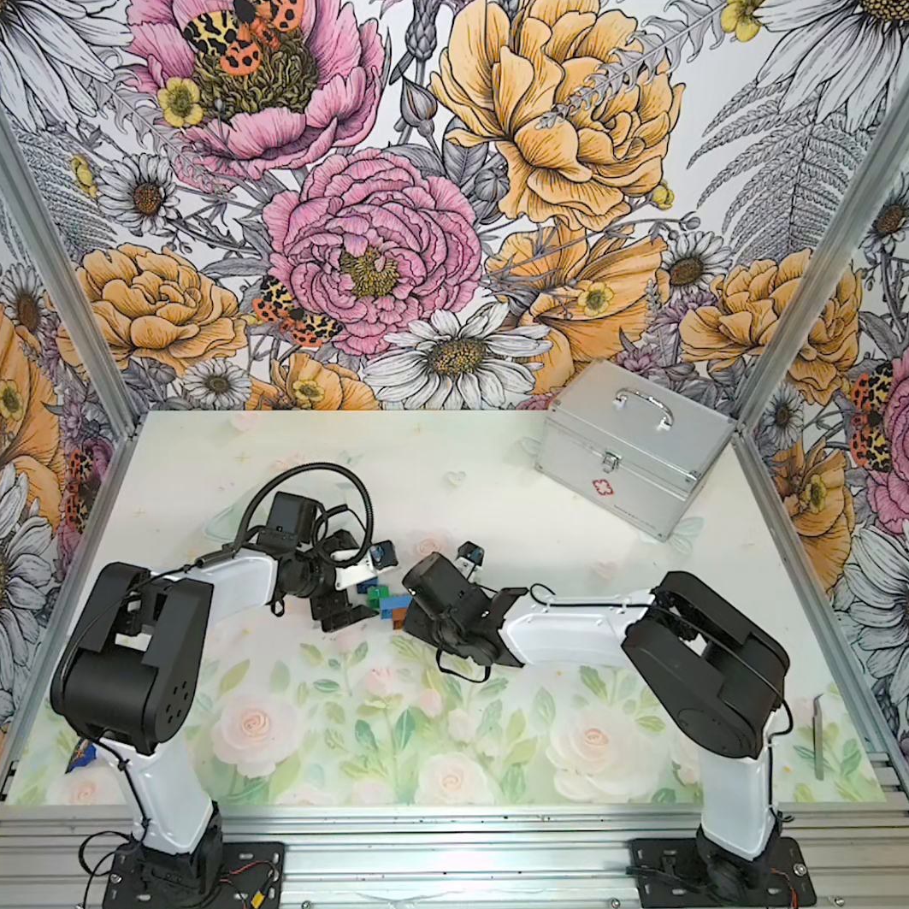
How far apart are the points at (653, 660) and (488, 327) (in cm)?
73.9
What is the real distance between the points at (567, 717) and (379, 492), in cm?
47.3
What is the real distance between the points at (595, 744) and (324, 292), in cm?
79.0
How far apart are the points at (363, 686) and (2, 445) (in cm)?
60.3
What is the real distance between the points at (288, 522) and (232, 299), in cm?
46.6
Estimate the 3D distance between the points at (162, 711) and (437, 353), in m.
0.817
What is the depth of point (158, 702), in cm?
49.0
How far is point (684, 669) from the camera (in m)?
0.505
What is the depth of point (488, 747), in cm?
85.3
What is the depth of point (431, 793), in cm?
81.7
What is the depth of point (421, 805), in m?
0.813
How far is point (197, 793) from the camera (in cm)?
64.8
